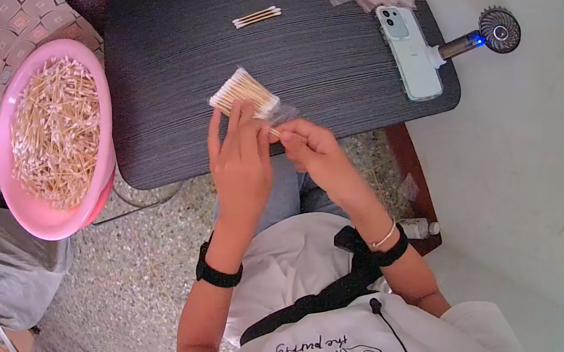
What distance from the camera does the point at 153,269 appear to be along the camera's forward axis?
2.778 feet

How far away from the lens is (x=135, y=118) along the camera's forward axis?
34.0 cm

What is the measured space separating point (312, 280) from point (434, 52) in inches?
16.36

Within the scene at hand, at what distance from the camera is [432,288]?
0.32 meters

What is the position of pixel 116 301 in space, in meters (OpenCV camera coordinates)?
(-0.690, 0.543, 0.846)

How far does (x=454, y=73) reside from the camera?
1.187ft

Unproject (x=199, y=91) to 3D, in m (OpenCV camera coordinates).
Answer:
(-0.116, -0.118, 0.340)

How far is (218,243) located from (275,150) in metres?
0.13

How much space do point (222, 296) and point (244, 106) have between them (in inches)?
9.64

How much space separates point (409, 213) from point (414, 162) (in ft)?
0.71

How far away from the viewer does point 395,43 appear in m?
0.34

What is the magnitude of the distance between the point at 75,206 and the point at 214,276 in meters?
0.27

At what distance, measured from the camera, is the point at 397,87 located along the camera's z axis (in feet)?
1.16

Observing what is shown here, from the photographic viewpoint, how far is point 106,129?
0.960 feet

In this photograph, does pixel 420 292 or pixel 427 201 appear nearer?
pixel 420 292

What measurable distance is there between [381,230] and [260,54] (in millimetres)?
285

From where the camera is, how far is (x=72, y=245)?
80.6cm

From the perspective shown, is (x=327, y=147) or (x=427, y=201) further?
(x=427, y=201)

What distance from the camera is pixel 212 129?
296mm

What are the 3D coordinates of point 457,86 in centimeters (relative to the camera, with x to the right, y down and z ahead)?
(31.2, -15.2, 36.5)
